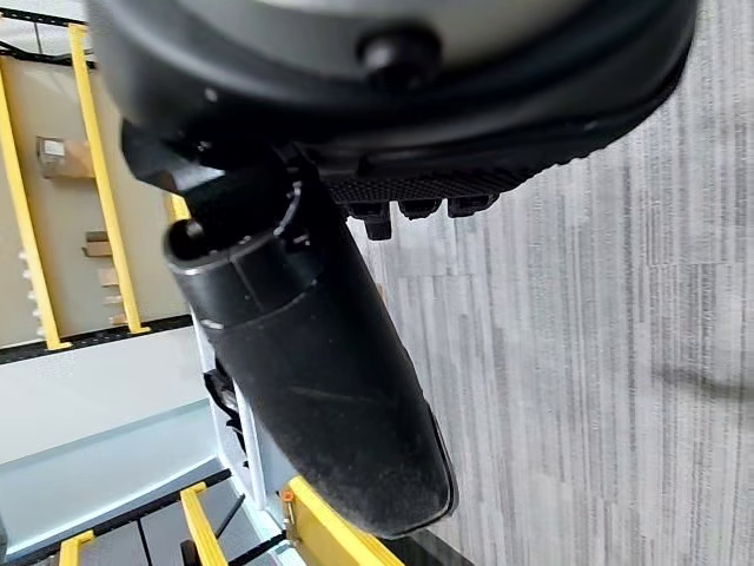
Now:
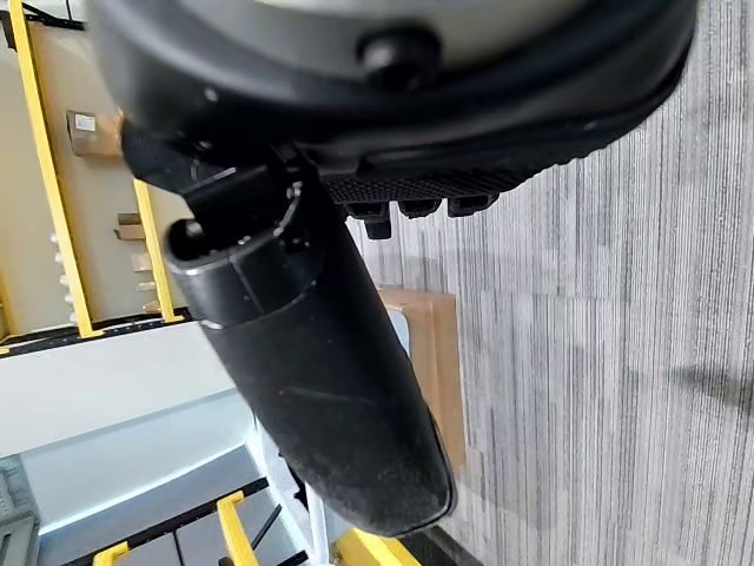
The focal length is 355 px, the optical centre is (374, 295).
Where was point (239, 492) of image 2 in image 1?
[202, 483]
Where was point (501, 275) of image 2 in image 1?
[409, 261]
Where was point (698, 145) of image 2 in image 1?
hidden
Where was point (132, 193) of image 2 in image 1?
[99, 212]
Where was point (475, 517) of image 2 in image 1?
hidden
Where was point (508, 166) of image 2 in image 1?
on the gripper
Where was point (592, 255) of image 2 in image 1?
[465, 237]
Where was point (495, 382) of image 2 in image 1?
[414, 354]
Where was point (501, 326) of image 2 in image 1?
[413, 304]
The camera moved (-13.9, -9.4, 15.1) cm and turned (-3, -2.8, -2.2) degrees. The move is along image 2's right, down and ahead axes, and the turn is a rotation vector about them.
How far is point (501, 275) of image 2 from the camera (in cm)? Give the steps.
Match in image 1: (409, 261)
Lens distortion: small
With the camera's turn undone = (409, 261) rotated by (3, 2.8, 2.2) degrees = (429, 244)
Parallax in x = 429 − 501 = -72 px
Pixels from centre = 429 − 374 = 55 px
Depth = (focal length × move right − pixels from centre × move ahead) / parallax = (355 × (-13.9) − 55 × 15.1) / (-72) = (-4934.5 − 830.5) / (-72) = -5765 / (-72) = 80.1 cm
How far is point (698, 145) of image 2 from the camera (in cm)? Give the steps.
Match in image 1: hidden, so can't triangulate
Depth by eye ≈ 49.1 cm
